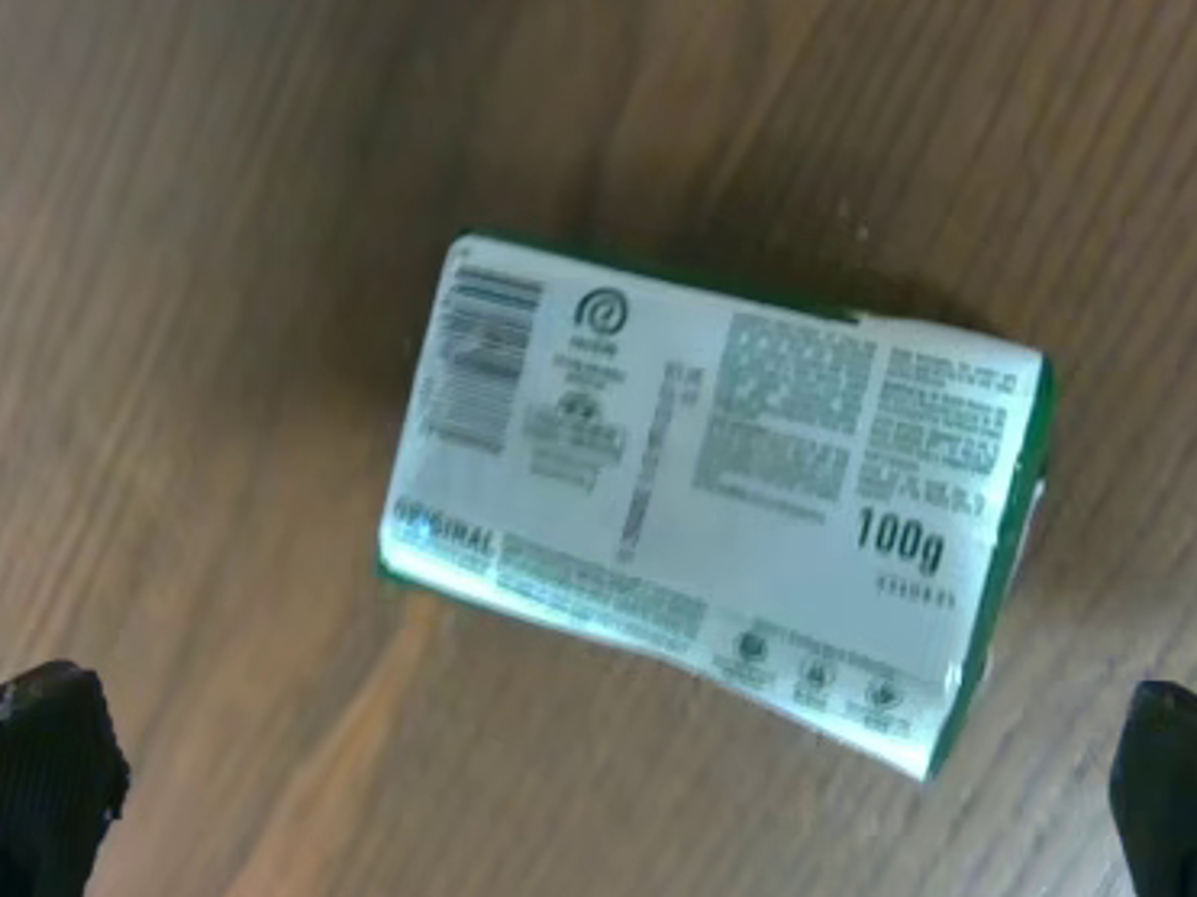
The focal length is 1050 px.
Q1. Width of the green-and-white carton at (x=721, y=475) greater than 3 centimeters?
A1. yep

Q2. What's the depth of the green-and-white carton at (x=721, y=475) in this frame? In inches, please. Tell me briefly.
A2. The distance from the camera to the green-and-white carton at (x=721, y=475) is 5.5 inches.

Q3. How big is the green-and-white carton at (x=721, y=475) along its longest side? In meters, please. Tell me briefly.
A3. At its longest, the green-and-white carton at (x=721, y=475) measures roughly 0.087 meters.

